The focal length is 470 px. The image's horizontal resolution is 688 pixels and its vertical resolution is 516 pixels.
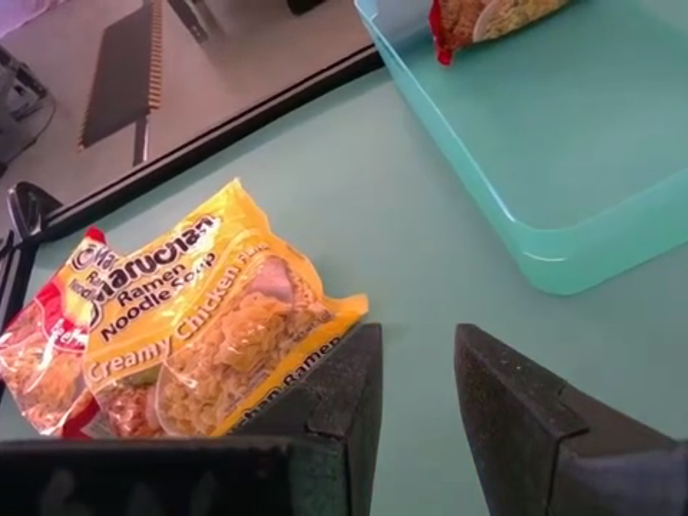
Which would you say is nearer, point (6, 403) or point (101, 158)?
point (6, 403)

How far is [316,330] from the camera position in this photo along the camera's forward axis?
0.242 meters

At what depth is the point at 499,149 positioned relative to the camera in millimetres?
280

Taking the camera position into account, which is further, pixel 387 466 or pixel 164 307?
pixel 164 307

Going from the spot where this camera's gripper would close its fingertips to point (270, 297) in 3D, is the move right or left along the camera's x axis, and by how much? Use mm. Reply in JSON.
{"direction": "left", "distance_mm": 55}

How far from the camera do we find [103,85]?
2.986 m

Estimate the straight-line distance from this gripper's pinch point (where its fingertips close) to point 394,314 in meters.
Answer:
0.140

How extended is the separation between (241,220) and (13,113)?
3812 millimetres

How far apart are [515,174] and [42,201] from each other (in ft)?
1.327

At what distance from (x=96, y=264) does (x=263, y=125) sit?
166mm

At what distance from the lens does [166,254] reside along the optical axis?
266 mm

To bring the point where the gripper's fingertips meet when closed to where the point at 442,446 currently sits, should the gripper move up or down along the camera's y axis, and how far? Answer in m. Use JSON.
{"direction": "down", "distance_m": 0.063}

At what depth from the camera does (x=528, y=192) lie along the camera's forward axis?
0.838 ft

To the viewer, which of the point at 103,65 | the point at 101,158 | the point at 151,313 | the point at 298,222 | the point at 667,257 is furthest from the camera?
the point at 103,65

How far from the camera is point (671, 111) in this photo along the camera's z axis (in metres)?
0.245

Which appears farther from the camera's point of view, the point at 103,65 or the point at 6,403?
the point at 103,65

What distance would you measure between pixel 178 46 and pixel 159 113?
682 millimetres

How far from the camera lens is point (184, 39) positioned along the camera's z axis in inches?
115.02

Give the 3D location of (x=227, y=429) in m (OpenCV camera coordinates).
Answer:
(-0.056, 0.083, 0.227)

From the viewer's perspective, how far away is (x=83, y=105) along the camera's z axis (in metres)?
2.926

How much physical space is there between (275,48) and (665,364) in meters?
2.506

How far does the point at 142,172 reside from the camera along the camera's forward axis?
0.400m

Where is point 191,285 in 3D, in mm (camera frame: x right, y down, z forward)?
(-80, 15, 251)

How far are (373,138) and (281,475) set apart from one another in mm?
314

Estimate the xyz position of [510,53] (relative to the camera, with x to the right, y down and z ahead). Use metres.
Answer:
(0.120, -0.146, 0.324)

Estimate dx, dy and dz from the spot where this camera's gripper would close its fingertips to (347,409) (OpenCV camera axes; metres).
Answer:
(-0.017, 0.002, -0.042)

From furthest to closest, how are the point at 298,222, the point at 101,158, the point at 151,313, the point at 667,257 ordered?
1. the point at 101,158
2. the point at 298,222
3. the point at 151,313
4. the point at 667,257
